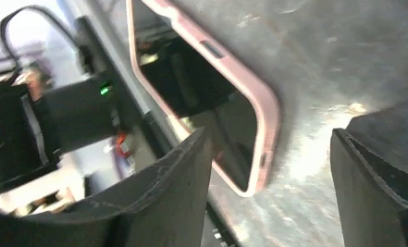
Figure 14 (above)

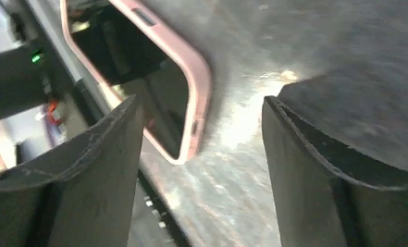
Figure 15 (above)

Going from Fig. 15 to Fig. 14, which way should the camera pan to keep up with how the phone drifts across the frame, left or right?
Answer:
right
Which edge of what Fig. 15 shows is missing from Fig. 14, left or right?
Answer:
right
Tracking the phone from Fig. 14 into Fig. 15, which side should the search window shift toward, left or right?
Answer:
left
